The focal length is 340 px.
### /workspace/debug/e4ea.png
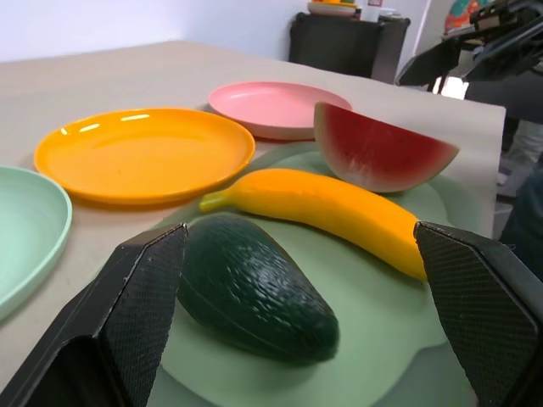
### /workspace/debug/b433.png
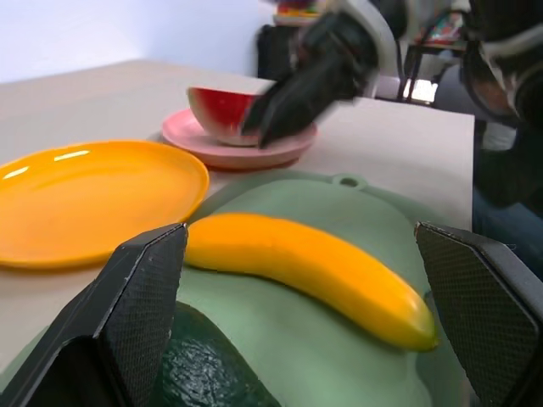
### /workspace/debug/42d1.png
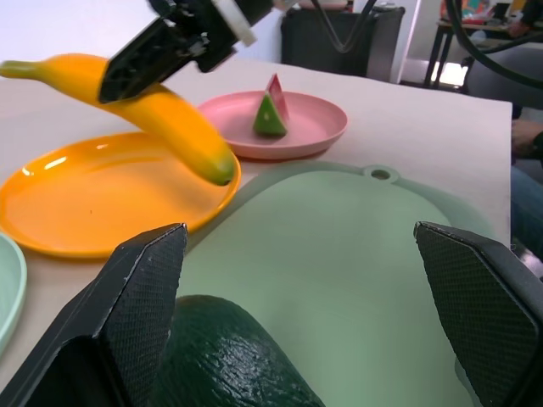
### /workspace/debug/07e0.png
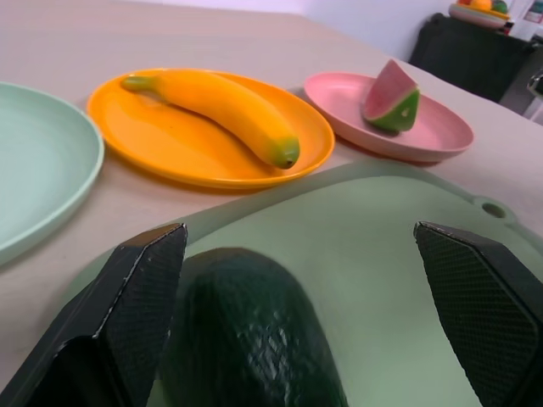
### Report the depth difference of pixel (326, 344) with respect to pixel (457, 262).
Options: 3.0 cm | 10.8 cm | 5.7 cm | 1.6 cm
3.0 cm

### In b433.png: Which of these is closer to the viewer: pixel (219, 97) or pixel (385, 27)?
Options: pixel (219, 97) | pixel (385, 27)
pixel (385, 27)

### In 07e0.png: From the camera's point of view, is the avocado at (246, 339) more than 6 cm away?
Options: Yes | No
Yes

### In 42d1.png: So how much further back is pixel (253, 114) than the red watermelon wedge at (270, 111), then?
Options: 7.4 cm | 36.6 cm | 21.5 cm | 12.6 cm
7.4 cm

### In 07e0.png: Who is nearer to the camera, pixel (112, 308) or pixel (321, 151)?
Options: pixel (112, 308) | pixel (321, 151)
pixel (112, 308)

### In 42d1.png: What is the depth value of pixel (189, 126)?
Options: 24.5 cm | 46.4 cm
24.5 cm

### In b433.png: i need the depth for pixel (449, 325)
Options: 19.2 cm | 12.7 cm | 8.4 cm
8.4 cm

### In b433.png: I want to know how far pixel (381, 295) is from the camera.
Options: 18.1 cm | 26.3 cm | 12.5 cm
18.1 cm

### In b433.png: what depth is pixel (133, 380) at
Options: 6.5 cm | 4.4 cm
6.5 cm

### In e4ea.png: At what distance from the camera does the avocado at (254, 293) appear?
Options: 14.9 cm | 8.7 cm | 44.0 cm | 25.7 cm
14.9 cm

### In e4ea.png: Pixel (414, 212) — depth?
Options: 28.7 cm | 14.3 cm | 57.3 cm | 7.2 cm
28.7 cm

